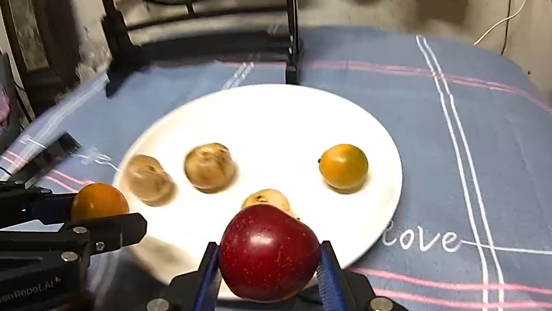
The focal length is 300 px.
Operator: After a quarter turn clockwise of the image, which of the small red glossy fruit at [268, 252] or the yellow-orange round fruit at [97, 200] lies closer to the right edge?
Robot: The yellow-orange round fruit.
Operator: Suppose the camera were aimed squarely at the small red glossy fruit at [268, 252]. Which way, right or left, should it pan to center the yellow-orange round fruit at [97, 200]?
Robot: Left.
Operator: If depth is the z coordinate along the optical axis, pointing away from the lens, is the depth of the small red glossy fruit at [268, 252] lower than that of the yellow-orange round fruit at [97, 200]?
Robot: Yes.
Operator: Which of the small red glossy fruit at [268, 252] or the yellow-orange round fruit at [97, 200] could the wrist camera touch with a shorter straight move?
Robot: The small red glossy fruit.
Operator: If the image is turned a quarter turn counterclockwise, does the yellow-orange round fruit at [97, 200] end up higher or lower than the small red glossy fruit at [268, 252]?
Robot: Lower.
